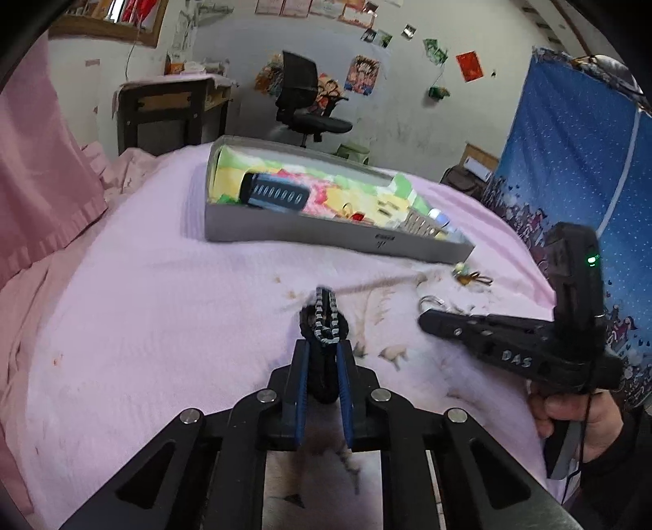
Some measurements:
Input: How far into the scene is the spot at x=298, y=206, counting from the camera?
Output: about 15.6 centimetres
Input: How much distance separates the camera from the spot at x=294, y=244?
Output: about 20.0 centimetres
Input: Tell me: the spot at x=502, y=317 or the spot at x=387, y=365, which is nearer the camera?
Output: the spot at x=387, y=365
